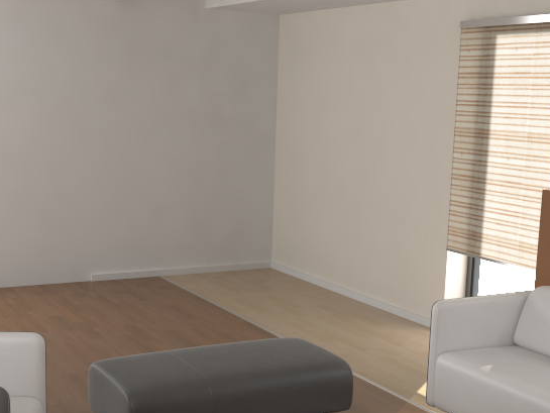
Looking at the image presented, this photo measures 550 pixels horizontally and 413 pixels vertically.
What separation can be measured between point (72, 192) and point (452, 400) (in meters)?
4.45

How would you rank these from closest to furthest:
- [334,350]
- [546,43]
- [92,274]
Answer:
[546,43] → [334,350] → [92,274]

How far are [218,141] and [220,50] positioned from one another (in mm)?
858

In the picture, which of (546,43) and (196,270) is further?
(196,270)

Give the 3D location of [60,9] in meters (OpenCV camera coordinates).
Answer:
(-1.85, -1.69, 7.80)

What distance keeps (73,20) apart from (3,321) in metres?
2.75

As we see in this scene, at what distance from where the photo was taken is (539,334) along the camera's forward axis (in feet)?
16.3

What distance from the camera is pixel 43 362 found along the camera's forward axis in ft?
13.1

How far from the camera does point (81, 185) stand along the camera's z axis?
26.5 feet

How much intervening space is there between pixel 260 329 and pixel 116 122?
260cm

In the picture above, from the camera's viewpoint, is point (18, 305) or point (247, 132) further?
point (247, 132)

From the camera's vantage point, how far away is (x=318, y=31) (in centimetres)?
824

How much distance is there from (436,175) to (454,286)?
86 centimetres

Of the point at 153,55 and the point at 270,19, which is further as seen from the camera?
the point at 270,19

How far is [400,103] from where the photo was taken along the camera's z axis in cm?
720

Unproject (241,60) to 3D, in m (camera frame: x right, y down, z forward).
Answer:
(-0.32, -1.41, 8.70)

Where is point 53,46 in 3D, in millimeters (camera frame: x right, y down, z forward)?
(-1905, -1371, 7811)

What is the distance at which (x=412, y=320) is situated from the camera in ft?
23.3

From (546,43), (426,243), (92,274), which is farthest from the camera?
(92,274)

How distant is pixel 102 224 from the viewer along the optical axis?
821 centimetres

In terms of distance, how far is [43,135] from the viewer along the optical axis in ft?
25.8

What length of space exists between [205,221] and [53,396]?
3791 mm

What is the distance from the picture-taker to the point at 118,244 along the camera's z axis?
27.3 feet
